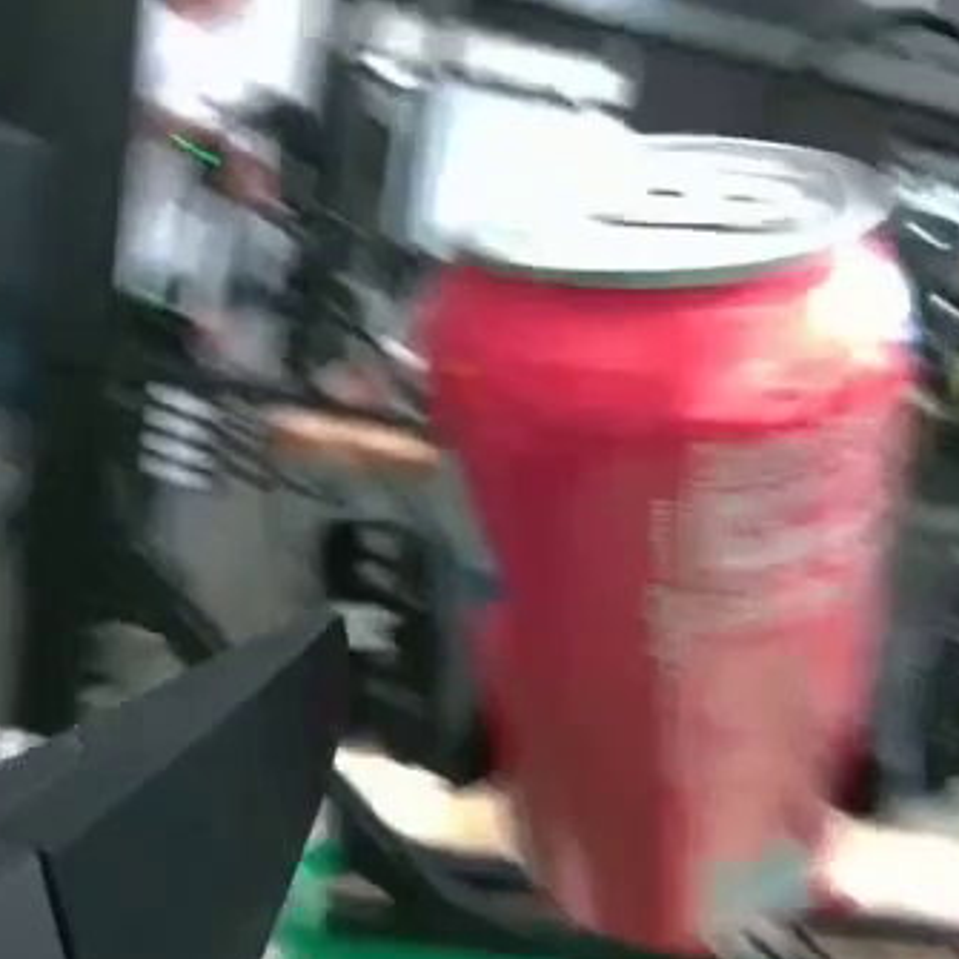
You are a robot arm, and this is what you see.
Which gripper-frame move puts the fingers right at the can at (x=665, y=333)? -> Approximately 0.5 cm left, 3.6 cm up and 1.2 cm forward.
